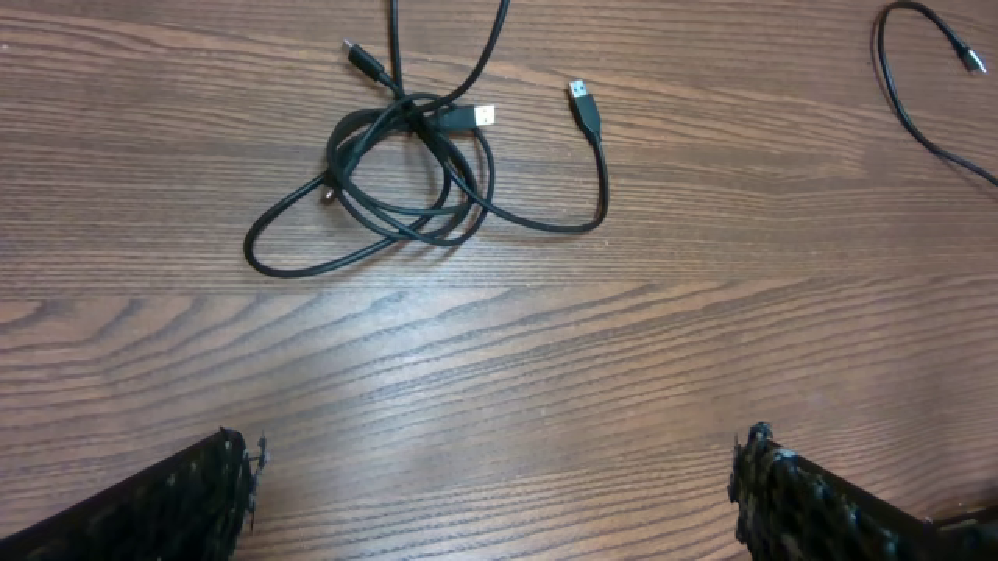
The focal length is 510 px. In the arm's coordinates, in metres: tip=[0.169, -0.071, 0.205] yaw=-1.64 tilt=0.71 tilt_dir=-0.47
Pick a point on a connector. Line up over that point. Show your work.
Connector: at (580, 100)
Where the gripper would land: (380, 404)
Gap right in the picture ≈ 0.130 m
Gap up in the picture ≈ 0.217 m
Picture right, in the arm's axes = (cos(yaw), sin(yaw)) = (cos(-1.64), sin(-1.64)) = (-0.069, -0.998)
Picture up, in the arm's axes = (-sin(yaw), cos(yaw)) = (0.998, -0.069)
Move = gap right × picture right + gap up × picture up = 0.130 × (-0.069, -0.998) + 0.217 × (0.998, -0.069) = (0.208, -0.145) m
Target = tip + move = (0.169, -0.071) + (0.208, -0.145) = (0.377, -0.216) m
Distance to move = √(0.208² + (-0.145)²) = 0.254 m
Lined up already (within 0.02 m)? 0.254 ≥ 0.02, so no
